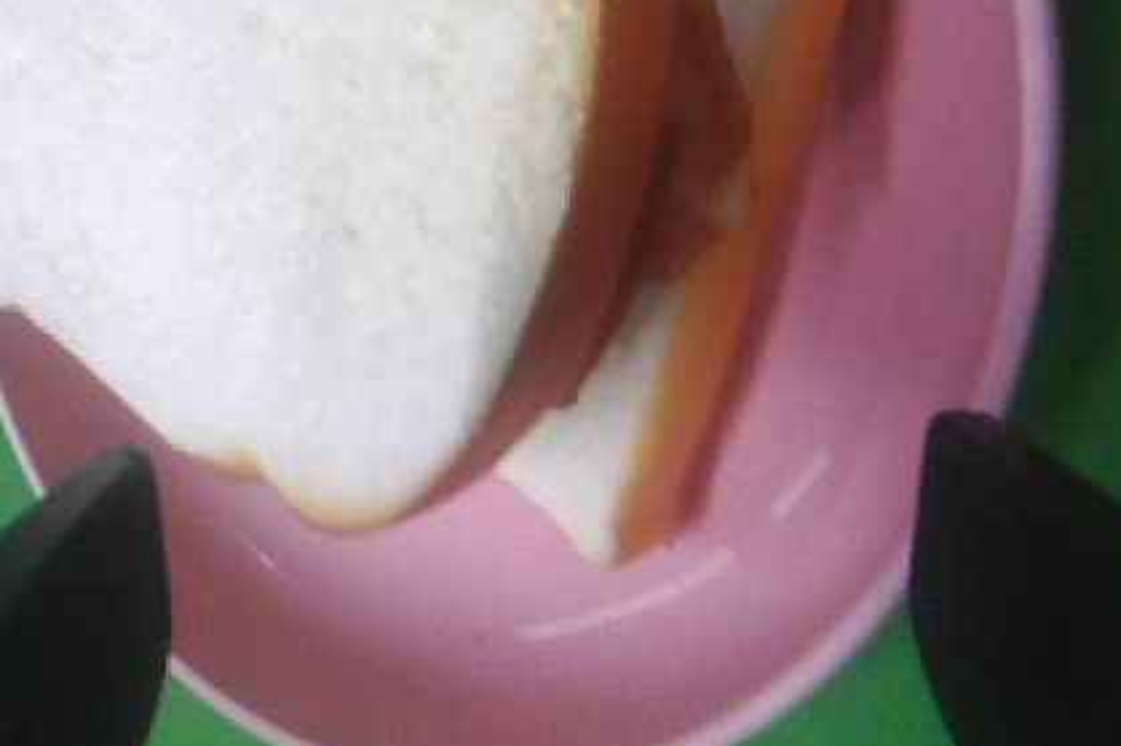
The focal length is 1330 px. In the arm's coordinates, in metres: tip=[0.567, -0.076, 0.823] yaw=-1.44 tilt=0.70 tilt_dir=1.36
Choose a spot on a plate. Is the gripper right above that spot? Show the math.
Plate: pixel (445, 659)
Where the gripper would land: (850, 353)
Error right in the picture: about -0.061 m
Error up in the picture: about -0.060 m
Picture right, in the arm's axes = (cos(yaw), sin(yaw)) = (cos(-1.44), sin(-1.44)) = (0.130, -0.991)
Picture up, in the arm's axes = (-sin(yaw), cos(yaw)) = (0.991, 0.130)
Move = error right * picture right + error up * picture up = -0.061 * (0.130, -0.991) + (-0.060) * (0.991, 0.130) = (-0.067, 0.053) m
New position = tip + move = (0.567, -0.076) + (-0.067, 0.053) = (0.500, -0.023) m
Distance to move = sqrt((-0.067)^2 + 0.053^2) = 0.085 m
Lined up (within 0.02 m)? 0.085 >= 0.02, so no
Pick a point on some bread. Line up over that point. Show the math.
Bread: pixel (303, 41)
Where the gripper would land: (850, 353)
Error right in the picture: about -0.058 m
Error up in the picture: about 0.041 m
Picture right, in the arm's axes = (cos(yaw), sin(yaw)) = (cos(-1.44), sin(-1.44)) = (0.130, -0.991)
Picture up, in the arm's axes = (-sin(yaw), cos(yaw)) = (0.991, 0.130)
Move = error right * picture right + error up * picture up = -0.058 * (0.130, -0.991) + 0.041 * (0.991, 0.130) = (0.033, 0.063) m
New position = tip + move = (0.567, -0.076) + (0.033, 0.063) = (0.600, -0.013) m
Distance to move = sqrt(0.033^2 + 0.063^2) = 0.071 m
Lined up before moving (within 0.02 m)? 0.071 >= 0.02, so no
